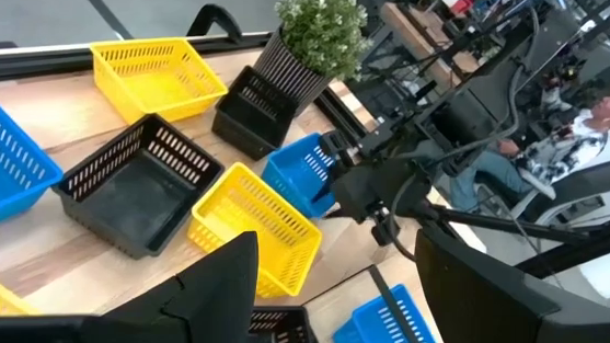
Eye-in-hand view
### Camera-to-pixel [372, 334] range?
~43.2 cm

### How far is pixel [137, 190] beyond pixel [98, 300] as seen from the camera?
~9.0 cm

### Using depth, how far is pixel [131, 135] from pixel [137, 190]?
~6.5 cm

